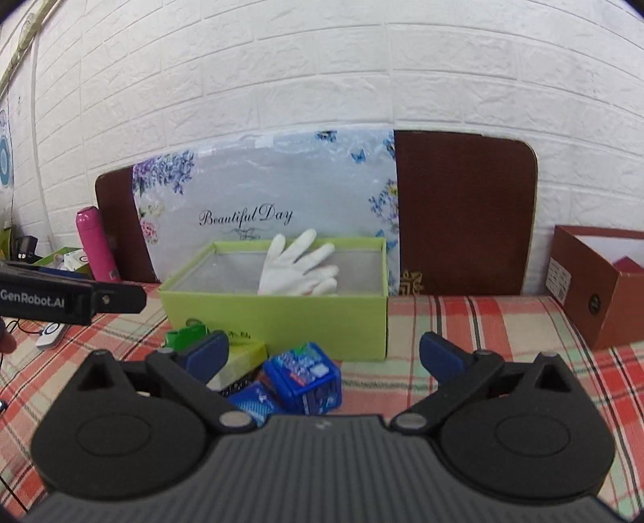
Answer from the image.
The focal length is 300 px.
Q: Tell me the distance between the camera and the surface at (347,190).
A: 16.2 inches
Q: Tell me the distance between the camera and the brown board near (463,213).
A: 15.2 inches
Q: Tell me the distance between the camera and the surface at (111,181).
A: 20.3 inches
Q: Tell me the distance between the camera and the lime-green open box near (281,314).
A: 12.2 inches
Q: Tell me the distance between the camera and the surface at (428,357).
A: 4.6 inches
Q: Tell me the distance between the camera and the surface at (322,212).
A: 17.0 inches
